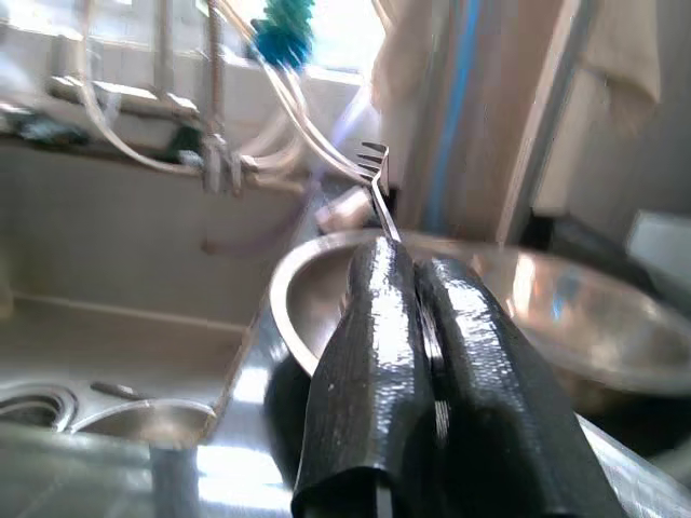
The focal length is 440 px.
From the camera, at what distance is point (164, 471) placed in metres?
0.144

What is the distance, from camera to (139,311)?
62.9cm

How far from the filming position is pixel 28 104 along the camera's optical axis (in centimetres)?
58.6

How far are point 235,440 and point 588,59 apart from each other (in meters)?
0.446

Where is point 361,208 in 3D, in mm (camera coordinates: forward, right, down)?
(404, 14, -40)

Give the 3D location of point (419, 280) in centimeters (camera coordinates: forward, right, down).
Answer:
(8.4, 1.4, 0.6)

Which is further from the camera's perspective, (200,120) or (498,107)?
(200,120)

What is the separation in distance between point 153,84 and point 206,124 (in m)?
0.168

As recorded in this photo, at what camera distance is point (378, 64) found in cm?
42.0

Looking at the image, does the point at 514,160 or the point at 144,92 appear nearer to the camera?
the point at 514,160

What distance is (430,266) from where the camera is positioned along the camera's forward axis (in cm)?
8.7

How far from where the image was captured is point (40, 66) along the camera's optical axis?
573 millimetres

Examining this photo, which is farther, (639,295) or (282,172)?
(282,172)

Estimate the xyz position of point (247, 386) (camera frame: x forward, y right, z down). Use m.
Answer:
(0.184, -0.042, 0.058)

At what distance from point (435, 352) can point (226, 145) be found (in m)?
0.406

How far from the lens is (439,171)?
13.79 inches

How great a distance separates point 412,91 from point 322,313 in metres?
0.304

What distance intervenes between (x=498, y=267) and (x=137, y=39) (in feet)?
1.820

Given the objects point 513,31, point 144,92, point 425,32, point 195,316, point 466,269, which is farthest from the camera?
point 195,316

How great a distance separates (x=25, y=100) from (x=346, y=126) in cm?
44.7

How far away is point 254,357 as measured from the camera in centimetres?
19.9

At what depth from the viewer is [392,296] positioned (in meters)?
0.071

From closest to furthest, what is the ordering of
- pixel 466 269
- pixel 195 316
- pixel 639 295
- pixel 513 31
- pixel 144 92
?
pixel 466 269, pixel 639 295, pixel 513 31, pixel 144 92, pixel 195 316
